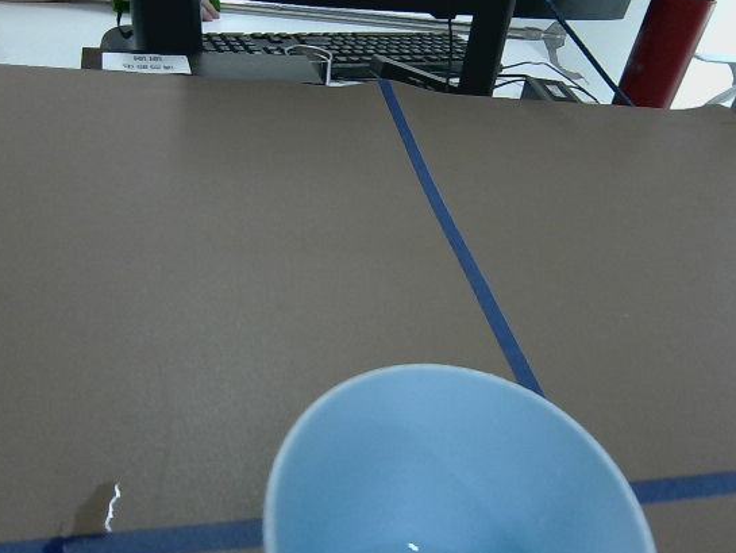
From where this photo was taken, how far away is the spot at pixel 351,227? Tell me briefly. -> Approximately 365 millimetres.
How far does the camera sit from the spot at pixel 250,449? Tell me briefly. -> About 237 millimetres.
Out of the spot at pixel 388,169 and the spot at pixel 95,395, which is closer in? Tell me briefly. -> It looks like the spot at pixel 95,395 is nearer.
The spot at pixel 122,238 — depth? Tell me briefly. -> Maybe 326 millimetres.
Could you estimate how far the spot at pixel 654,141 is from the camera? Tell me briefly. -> The spot at pixel 654,141 sits about 537 millimetres away.
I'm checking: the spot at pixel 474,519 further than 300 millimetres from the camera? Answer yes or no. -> no
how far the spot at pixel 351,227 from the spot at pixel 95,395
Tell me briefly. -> Approximately 172 millimetres.
